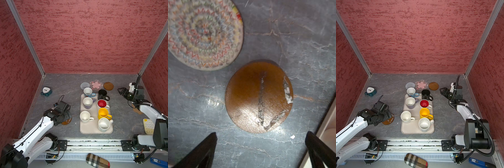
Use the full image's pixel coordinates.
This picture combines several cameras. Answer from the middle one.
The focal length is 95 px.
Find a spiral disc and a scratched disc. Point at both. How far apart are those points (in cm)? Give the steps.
Spiral disc: at (200, 33), depth ≈ 13.0 cm
Scratched disc: at (251, 93), depth ≈ 14.8 cm
Difference across the image ≈ 10.4 cm
Depth difference = 14.8 − 13.0 = 1.8 cm
Distance = √(difference across the image² + depth difference²) = √(10.4² + 1.8²) = 10.6 cm
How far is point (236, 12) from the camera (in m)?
0.13
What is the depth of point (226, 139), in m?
0.16
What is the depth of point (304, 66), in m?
0.17
